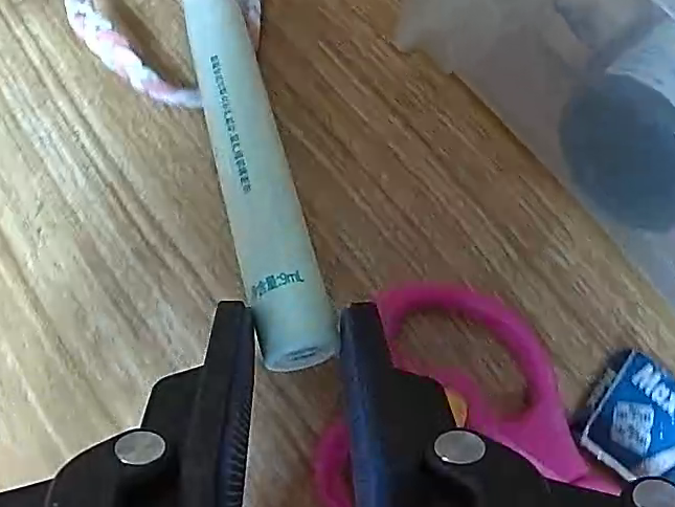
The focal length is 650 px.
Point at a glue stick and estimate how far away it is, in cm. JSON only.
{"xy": [287, 300], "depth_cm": 12.0}
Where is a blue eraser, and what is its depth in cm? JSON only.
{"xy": [642, 422], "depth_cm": 12.6}
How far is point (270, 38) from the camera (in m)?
0.185
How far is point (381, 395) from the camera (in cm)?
9.1
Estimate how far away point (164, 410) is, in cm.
8.9
